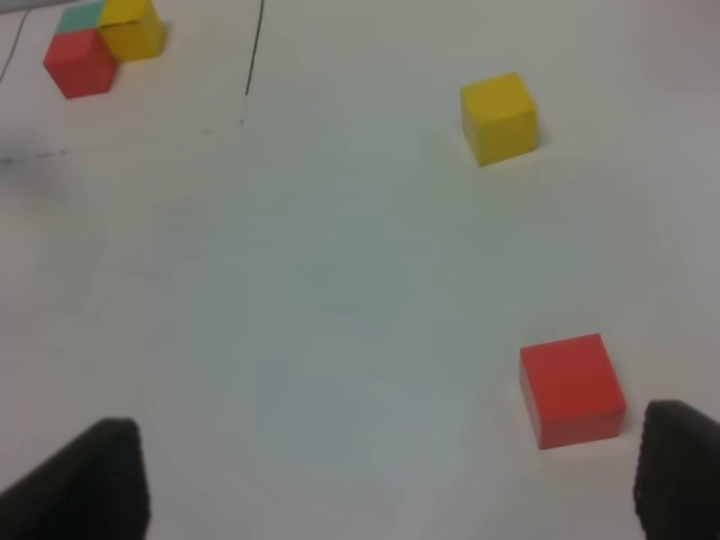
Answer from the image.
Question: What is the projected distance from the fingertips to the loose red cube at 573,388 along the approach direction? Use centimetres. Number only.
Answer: 16.2

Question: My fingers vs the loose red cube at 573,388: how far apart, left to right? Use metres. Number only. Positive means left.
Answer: -0.097

